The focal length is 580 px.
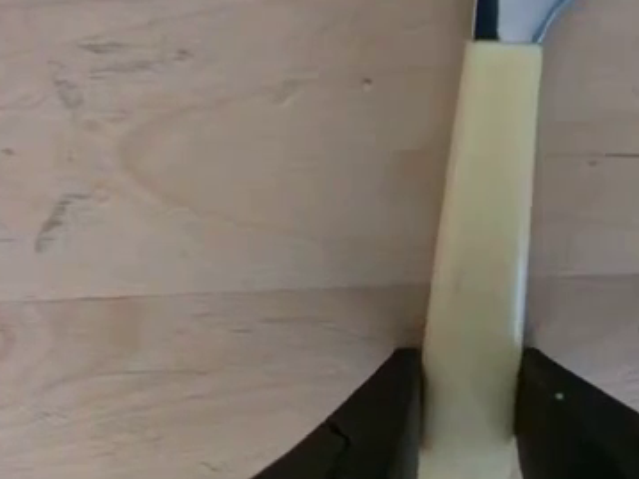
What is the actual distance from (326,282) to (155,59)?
0.039m

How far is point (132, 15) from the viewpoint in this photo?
0.078 meters

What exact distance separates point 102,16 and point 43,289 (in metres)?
0.044

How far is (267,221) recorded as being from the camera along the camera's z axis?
0.089 metres

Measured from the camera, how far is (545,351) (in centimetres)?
9.3

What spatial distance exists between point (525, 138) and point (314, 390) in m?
0.056

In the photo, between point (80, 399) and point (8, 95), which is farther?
point (80, 399)

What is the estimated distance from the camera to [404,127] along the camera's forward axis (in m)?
0.080

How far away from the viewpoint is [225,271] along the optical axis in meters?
0.093

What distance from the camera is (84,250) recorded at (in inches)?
3.72

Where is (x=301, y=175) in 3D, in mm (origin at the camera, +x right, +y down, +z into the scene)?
(-2, -9, 85)

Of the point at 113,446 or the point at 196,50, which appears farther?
the point at 113,446

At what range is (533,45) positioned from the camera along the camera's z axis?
0.073 metres

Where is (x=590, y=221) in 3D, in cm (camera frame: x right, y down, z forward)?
(4.1, -0.3, 8.2)

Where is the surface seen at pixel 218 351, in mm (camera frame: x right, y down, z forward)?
(-17, 19, 101)

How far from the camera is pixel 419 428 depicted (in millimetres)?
89

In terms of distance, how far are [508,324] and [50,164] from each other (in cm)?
7.2

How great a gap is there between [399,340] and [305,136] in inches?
1.48

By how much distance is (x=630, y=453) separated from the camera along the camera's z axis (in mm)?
59

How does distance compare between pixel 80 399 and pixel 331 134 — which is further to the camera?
pixel 80 399
